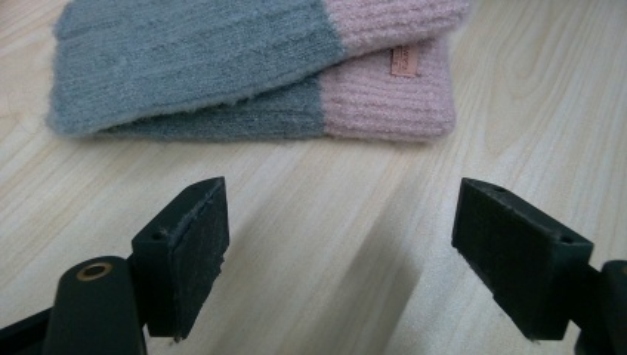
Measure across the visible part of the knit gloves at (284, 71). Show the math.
Real span ≈ 15.4 cm
Edge pixels: (55, 71), (448, 71)
Span in pixels = 448 − 55 = 393 px
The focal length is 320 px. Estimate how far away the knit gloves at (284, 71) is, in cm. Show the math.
Depth = focal length × real span ÷ span in pixels = 320 × 15.4 ÷ 393 = 12.5 cm
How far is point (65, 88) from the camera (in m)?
0.117
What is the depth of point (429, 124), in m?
0.126
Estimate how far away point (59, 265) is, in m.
0.105
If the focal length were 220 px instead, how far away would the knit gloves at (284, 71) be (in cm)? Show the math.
Depth = focal length × real span ÷ span in pixels = 220 × 15.4 ÷ 393 = 8.6 cm
